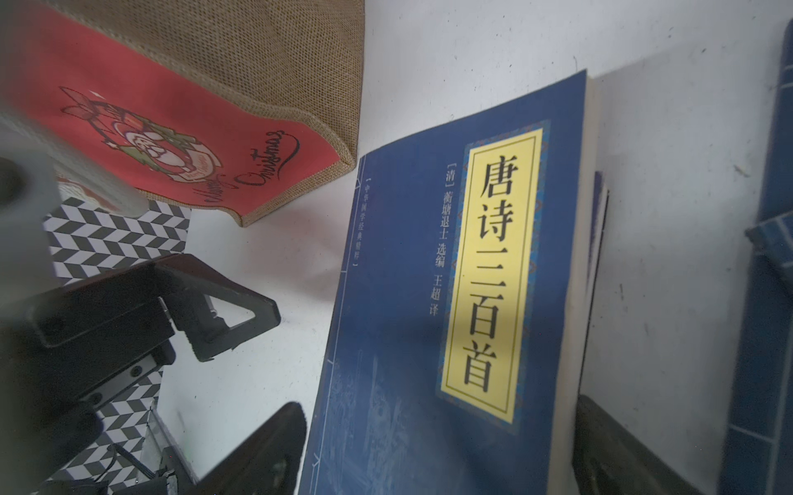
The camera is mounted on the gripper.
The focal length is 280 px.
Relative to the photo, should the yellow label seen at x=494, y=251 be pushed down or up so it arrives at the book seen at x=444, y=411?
down

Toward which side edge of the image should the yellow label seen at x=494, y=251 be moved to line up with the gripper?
left

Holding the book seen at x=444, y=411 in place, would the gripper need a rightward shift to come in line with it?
yes

